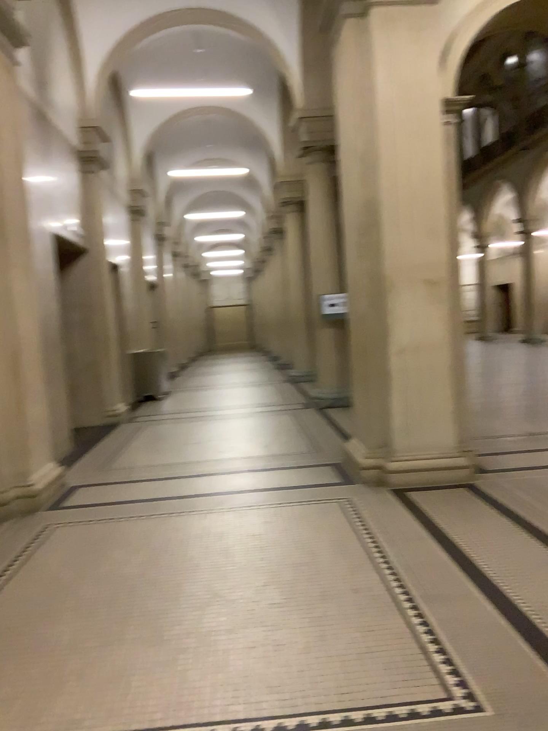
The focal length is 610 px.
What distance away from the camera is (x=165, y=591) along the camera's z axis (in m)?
3.34

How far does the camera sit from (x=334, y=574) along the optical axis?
135 inches

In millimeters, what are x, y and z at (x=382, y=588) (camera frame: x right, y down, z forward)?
(579, 1217, 3211)

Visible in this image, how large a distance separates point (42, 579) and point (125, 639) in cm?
105

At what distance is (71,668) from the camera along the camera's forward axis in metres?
2.63

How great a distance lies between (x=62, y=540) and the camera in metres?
4.31

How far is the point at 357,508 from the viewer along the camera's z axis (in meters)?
4.52

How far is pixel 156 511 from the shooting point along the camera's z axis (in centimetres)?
474

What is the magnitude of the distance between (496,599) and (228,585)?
1399mm

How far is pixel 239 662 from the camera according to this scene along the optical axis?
2.60 m

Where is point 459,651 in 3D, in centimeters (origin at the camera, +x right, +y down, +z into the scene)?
(79, 124, 257)

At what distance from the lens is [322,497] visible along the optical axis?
191 inches

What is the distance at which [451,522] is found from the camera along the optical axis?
13.5 feet

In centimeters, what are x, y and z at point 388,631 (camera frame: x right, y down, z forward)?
(53, 125, 278)
